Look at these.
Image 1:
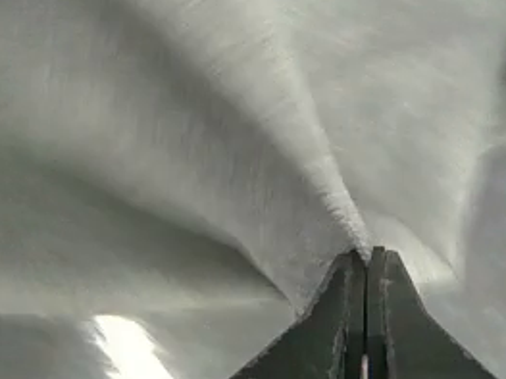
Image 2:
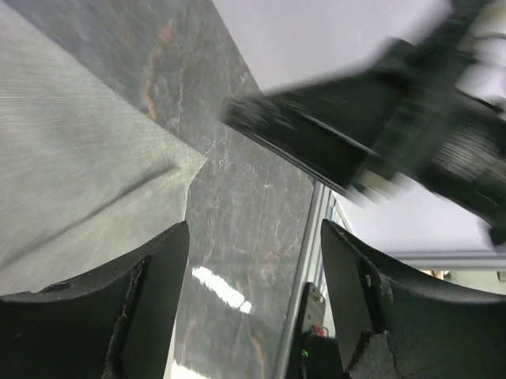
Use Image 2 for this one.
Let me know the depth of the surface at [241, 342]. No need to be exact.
The camera is separated from the surface at [241, 342] by 13 in.
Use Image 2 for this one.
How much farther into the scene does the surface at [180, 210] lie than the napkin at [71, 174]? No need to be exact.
The surface at [180, 210] sits deeper in the scene than the napkin at [71, 174], by 2 in.
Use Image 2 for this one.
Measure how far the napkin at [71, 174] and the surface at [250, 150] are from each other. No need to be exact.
The vector from the napkin at [71, 174] to the surface at [250, 150] has a length of 9 in.
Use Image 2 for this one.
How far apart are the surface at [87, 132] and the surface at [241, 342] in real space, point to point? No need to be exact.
The actual distance between the surface at [87, 132] and the surface at [241, 342] is close to 10 in.
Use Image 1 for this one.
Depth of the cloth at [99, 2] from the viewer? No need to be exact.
The cloth at [99, 2] appears at a camera distance of 8 in.
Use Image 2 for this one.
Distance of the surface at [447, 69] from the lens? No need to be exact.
Looking through the camera, the surface at [447, 69] is about 5 in away.
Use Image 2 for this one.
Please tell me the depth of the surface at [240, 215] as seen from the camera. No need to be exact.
Measured from the camera, the surface at [240, 215] is 14 in away.
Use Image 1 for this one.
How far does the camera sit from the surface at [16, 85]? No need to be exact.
In camera coordinates, the surface at [16, 85] has a depth of 8 in.
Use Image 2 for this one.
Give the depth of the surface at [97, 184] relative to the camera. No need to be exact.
From the lens, the surface at [97, 184] is about 8 in away.
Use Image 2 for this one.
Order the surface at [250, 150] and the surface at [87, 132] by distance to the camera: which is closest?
For the surface at [250, 150] versus the surface at [87, 132], closer to the camera is the surface at [87, 132].
